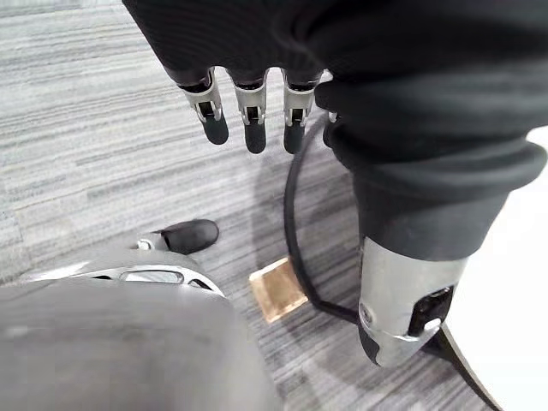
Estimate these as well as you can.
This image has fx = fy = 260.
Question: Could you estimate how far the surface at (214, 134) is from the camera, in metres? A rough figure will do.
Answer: Its depth is about 0.17 m.

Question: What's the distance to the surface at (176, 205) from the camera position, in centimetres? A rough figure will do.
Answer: Somewhere near 56 cm.

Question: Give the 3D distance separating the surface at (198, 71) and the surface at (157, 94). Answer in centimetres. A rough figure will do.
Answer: My estimate is 58 cm.

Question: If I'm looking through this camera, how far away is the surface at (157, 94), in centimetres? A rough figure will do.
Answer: Depth: 58 cm.

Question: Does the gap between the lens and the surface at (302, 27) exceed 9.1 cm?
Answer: Nope

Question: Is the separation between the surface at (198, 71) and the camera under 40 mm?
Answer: Nope

